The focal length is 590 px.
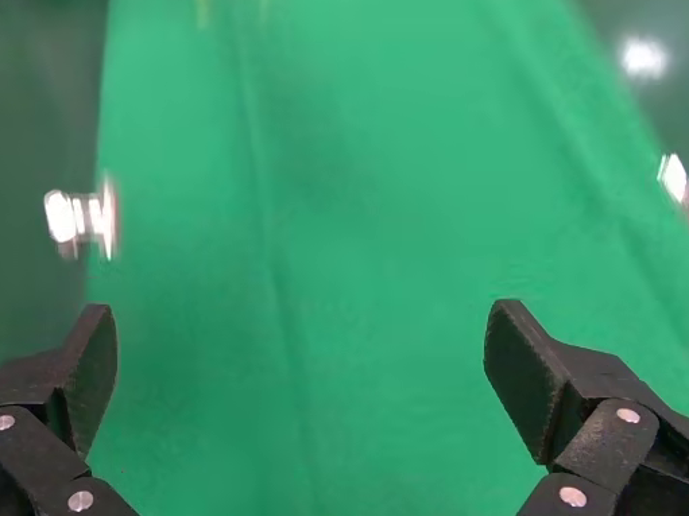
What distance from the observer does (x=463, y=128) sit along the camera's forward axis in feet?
2.02

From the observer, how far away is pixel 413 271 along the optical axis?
20.50 inches

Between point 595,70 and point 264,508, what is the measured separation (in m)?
0.56

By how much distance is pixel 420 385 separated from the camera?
0.46m

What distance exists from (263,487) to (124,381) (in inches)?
5.50

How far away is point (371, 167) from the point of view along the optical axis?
0.58 meters

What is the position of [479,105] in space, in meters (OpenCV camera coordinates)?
(0.135, -0.156, 0.634)

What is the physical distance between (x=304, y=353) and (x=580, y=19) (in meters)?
0.52

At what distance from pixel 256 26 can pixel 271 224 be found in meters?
0.28

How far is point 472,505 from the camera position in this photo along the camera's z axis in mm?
419

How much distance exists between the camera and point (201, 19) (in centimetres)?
69.0

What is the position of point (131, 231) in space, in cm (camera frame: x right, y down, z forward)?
(-19.8, -2.5, 52.8)

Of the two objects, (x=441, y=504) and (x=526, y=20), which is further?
(x=526, y=20)

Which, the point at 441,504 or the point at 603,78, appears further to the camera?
the point at 603,78

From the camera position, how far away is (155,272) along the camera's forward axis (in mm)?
505

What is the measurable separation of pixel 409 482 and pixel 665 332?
0.25 m

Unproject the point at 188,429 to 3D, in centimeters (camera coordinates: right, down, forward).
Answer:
(-12.0, 13.1, 43.3)

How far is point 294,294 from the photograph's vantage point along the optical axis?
0.50m

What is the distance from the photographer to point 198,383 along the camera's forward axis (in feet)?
1.49

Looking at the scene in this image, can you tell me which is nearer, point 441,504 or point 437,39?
point 441,504

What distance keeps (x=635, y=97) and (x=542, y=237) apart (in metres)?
0.21
